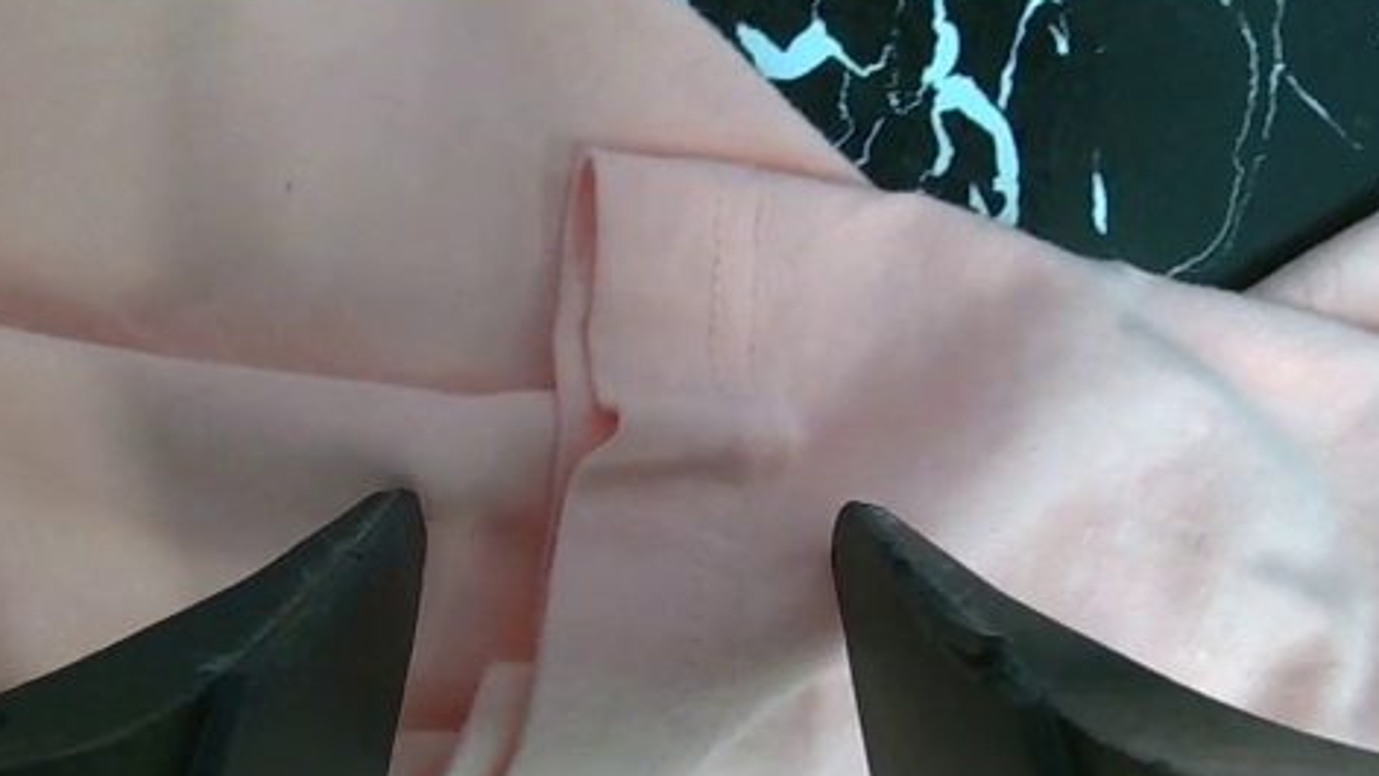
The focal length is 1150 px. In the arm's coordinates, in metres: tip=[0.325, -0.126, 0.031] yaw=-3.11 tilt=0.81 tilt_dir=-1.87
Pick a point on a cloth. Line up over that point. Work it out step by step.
Cloth: pixel (212, 153)
Where the gripper would land: (627, 539)
Gap right in the picture ≈ -0.050 m
Gap up in the picture ≈ 0.049 m
Picture right, in the arm's axes = (cos(yaw), sin(yaw)) = (cos(-3.11), sin(-3.11)) = (-1.000, -0.032)
Picture up, in the arm's axes = (-sin(yaw), cos(yaw)) = (0.032, -1.000)
Move = gap right × picture right + gap up × picture up = -0.050 × (-1.000, -0.032) + 0.049 × (0.032, -1.000) = (0.052, -0.047) m
New position = tip + move = (0.325, -0.126) + (0.052, -0.047) = (0.377, -0.173) m
Length of the move = √(0.052² + (-0.047)²) = 0.070 m
Lined up before moving (within 0.02 m)? 0.070 ≥ 0.02, so no
